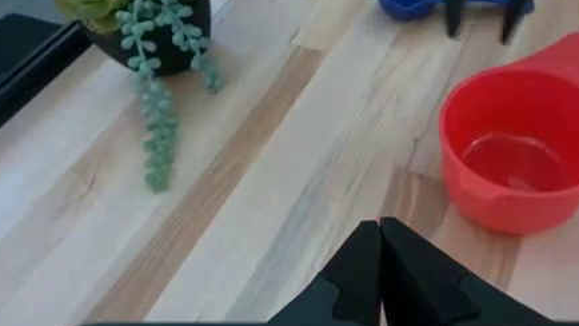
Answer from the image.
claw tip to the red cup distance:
19 cm.
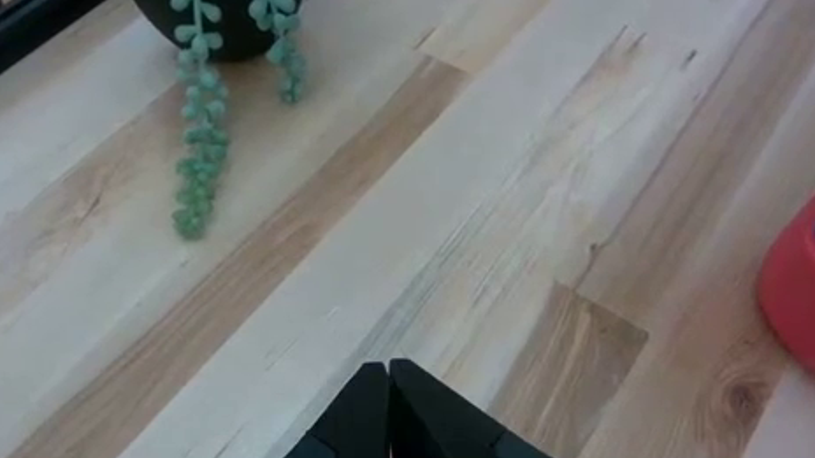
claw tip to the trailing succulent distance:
21 cm.
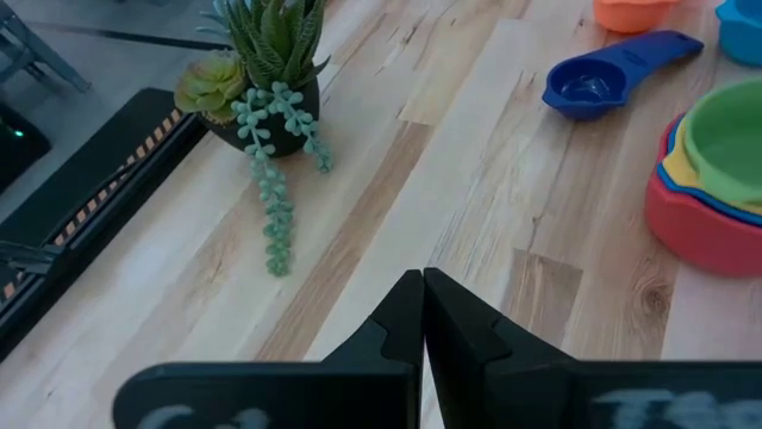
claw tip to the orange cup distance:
33 cm.
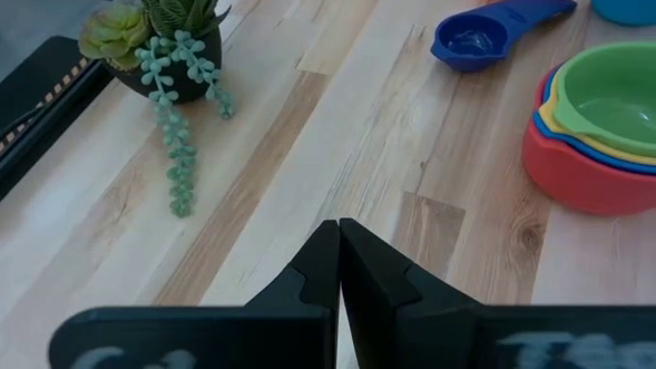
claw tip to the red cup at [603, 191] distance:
16 cm.
